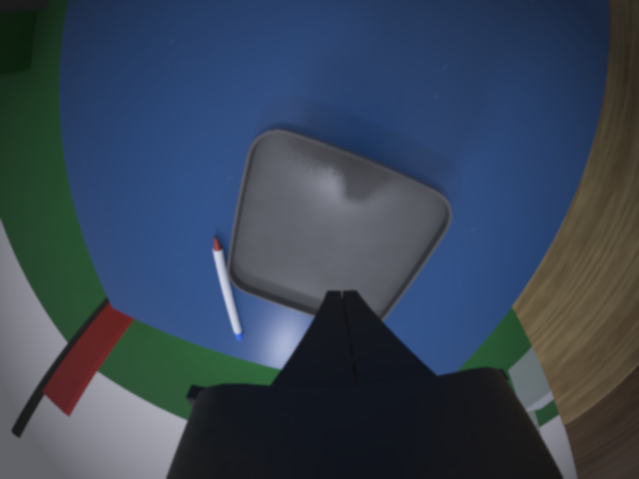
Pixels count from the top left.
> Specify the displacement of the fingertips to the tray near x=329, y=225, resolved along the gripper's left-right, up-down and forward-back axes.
0.002 meters left, 0.012 meters up and 0.081 meters forward, relative to the hand.
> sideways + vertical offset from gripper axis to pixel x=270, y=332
The move is 0.067 meters left and 0.128 meters down.
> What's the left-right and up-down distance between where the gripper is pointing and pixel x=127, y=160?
0.192 meters left and 0.074 meters up, roughly.
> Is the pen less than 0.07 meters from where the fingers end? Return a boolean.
false
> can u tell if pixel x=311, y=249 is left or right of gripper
From what I can see, left.
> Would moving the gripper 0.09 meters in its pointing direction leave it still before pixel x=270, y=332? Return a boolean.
true
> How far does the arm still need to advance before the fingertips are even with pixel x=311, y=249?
0.087 meters forward.
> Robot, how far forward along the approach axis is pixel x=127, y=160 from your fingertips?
It's 0.097 meters.
